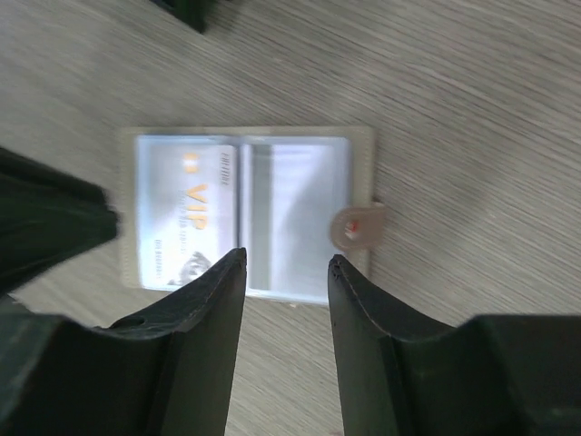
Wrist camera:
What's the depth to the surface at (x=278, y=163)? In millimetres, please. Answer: 199
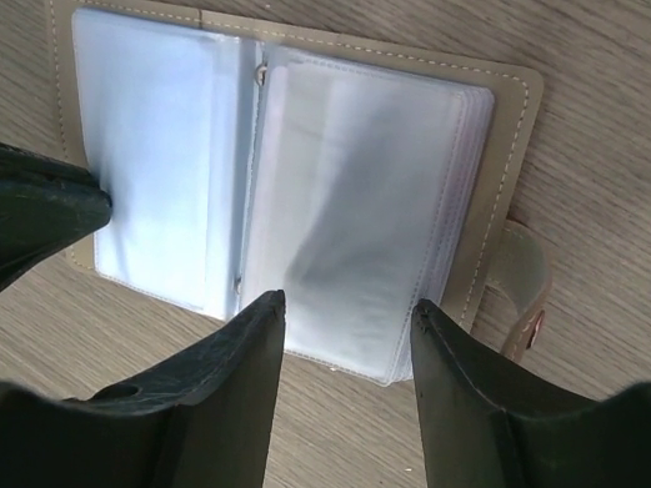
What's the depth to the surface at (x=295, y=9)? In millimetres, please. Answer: 143
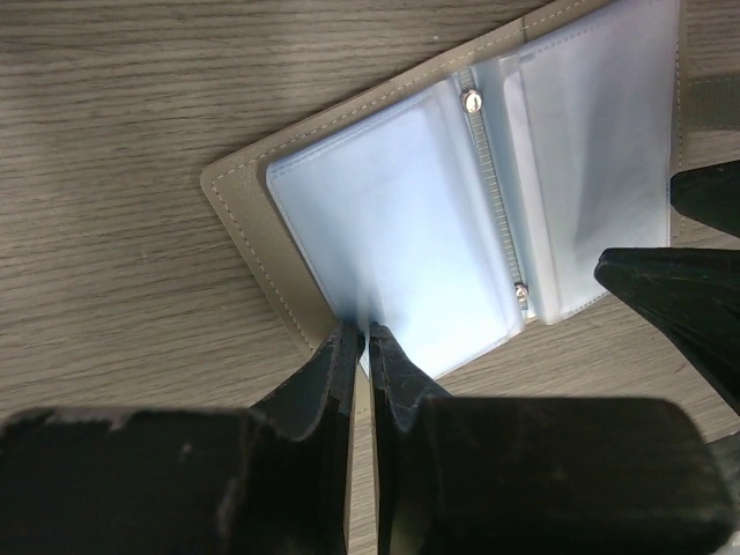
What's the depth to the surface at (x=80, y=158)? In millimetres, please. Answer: 110
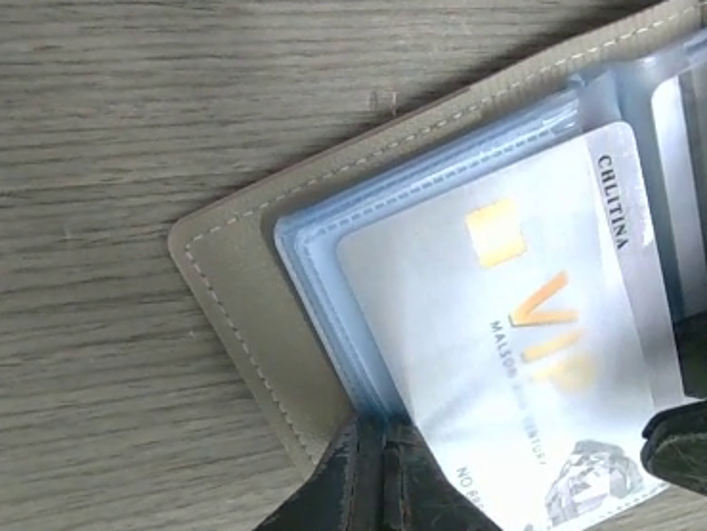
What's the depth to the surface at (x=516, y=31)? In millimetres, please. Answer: 135
